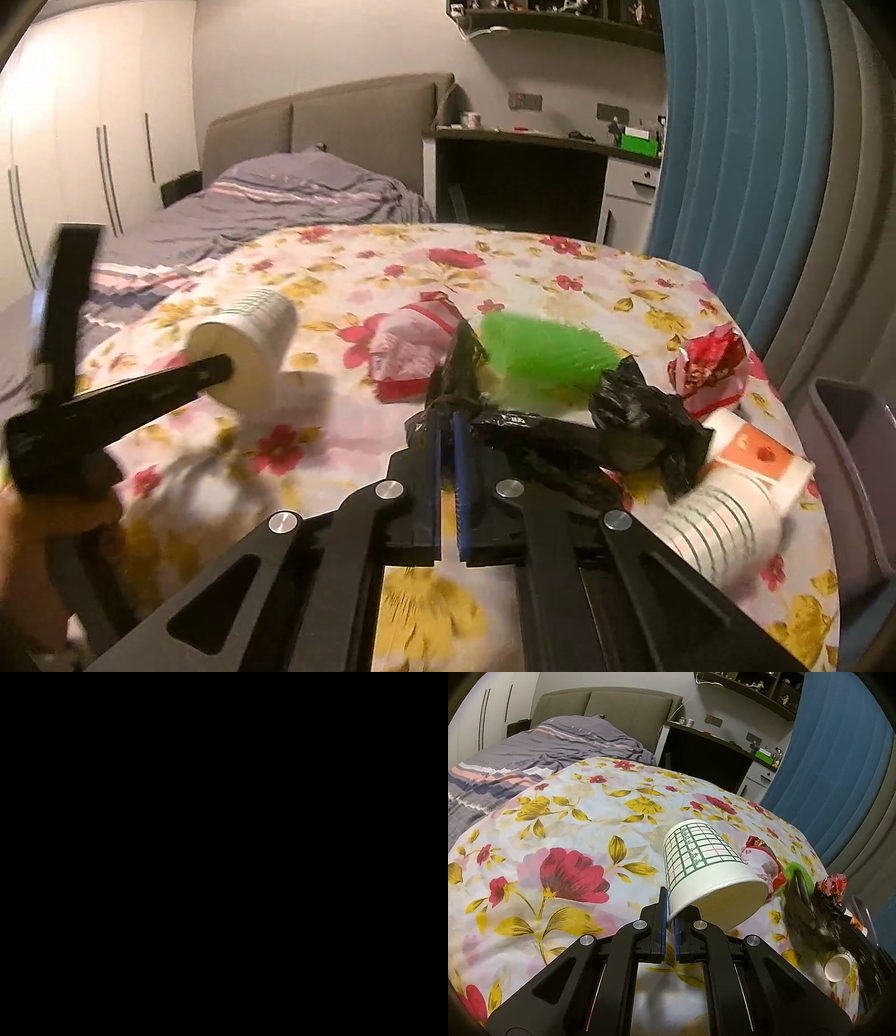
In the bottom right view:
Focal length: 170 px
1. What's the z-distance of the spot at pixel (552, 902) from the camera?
11.5cm.
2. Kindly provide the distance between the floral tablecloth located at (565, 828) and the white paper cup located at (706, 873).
18.4cm.
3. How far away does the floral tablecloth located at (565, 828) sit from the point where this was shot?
18.3cm.
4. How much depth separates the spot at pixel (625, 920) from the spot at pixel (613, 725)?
103.1cm.
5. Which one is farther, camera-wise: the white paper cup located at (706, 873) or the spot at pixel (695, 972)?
The spot at pixel (695, 972).
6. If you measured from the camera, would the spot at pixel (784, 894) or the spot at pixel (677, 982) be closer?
The spot at pixel (677, 982).
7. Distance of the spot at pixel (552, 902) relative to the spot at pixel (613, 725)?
162.0cm.
